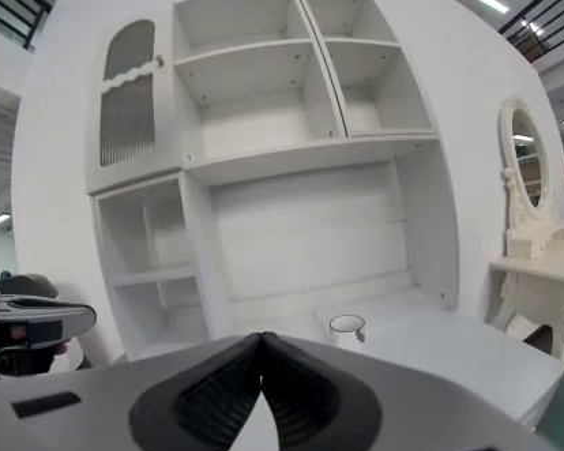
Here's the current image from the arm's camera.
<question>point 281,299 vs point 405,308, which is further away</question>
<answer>point 281,299</answer>
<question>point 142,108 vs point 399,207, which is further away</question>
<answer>point 399,207</answer>
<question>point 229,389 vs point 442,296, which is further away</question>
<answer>point 442,296</answer>
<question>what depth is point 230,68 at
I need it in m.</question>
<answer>0.514</answer>
